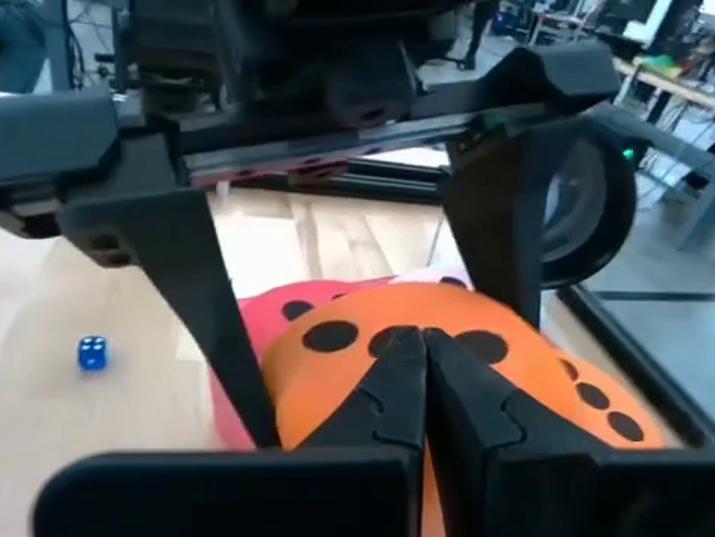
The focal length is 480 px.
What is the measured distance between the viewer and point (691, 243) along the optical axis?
2.897 metres

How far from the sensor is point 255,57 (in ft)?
0.394

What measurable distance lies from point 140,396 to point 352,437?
25.1 cm

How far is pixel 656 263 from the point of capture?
256.3 cm

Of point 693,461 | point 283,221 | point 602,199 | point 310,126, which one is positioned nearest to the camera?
point 693,461

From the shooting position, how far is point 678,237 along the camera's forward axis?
291.6cm

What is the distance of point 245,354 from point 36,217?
5.9cm

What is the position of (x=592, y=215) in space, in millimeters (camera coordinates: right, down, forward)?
(159, -36, 320)

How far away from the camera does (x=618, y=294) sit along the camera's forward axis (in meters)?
2.196

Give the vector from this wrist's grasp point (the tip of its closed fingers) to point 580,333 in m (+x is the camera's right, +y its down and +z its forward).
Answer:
(0.178, 0.038, 0.302)

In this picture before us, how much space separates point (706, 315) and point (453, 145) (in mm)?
2579

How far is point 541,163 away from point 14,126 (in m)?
0.139

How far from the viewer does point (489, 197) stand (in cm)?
16.5

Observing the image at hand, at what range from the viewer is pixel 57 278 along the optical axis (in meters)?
0.345

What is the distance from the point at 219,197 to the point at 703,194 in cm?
310.4

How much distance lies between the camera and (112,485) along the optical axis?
0.120ft

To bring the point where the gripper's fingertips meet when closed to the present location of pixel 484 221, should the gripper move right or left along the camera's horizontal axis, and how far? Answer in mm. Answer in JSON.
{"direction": "right", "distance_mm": 30}

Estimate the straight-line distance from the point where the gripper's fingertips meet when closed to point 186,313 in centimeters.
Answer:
6.0

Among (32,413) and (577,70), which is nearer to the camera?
(577,70)

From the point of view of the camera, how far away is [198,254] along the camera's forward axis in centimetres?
12.0

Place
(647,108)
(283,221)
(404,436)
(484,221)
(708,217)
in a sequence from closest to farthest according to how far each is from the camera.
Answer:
(404,436) → (484,221) → (283,221) → (708,217) → (647,108)

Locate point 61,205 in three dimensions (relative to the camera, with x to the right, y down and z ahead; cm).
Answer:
(-6.6, -1.4, 11.1)

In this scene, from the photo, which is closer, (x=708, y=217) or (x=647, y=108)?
(x=708, y=217)

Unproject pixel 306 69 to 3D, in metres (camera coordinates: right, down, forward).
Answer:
(-0.013, -0.052, 0.127)

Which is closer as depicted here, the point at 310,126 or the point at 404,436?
the point at 404,436

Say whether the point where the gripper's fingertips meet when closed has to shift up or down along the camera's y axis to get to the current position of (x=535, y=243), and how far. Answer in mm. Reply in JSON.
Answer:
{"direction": "up", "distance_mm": 27}

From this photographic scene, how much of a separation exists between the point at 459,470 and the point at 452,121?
11.6cm
